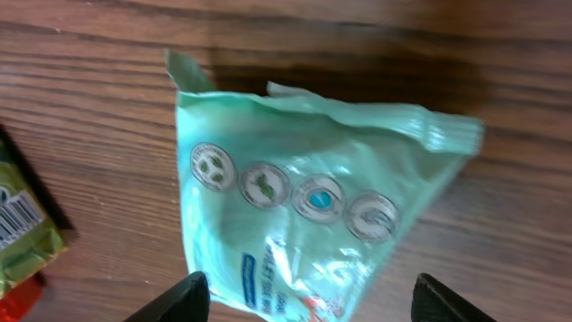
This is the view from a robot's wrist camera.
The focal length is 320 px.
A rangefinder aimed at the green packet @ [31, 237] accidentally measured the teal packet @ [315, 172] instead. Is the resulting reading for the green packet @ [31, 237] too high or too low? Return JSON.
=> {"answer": "too low"}
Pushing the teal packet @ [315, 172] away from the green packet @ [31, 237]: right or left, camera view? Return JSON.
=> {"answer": "right"}
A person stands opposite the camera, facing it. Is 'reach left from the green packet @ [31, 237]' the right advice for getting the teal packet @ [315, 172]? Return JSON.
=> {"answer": "yes"}
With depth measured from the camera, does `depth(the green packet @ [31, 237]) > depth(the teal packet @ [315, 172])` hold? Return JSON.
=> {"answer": "yes"}
